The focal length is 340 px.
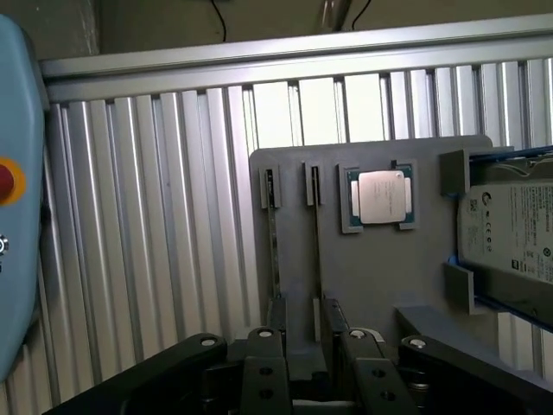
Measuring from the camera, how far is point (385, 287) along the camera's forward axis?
11.54 inches

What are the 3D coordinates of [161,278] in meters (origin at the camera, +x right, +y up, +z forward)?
(-0.102, -0.060, 0.303)

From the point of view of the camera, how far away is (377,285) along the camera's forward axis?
29.3cm

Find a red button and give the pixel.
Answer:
(5, 184)

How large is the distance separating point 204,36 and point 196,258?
1059 millimetres

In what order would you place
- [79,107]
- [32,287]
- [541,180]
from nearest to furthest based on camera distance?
[541,180] → [32,287] → [79,107]

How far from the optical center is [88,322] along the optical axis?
305mm

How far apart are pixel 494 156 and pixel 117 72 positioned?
1.024 ft

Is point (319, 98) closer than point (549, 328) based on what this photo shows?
No

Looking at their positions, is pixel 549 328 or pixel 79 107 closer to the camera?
pixel 549 328

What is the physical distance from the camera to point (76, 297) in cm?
30.3

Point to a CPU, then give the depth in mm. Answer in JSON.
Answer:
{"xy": [380, 194], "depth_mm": 276}

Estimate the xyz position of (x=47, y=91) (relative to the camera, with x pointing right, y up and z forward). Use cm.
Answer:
(-20.2, 10.6, 29.7)

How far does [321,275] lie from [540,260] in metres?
0.152

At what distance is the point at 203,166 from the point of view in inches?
11.81

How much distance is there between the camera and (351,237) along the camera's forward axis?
292 millimetres

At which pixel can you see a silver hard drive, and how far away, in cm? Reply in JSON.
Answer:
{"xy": [510, 234], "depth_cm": 22.3}

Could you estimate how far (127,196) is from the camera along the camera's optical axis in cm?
30.0

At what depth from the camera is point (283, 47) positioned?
292mm

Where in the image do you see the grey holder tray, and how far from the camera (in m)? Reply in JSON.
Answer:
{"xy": [380, 286], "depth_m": 0.293}

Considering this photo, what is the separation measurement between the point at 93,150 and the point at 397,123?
26.9cm
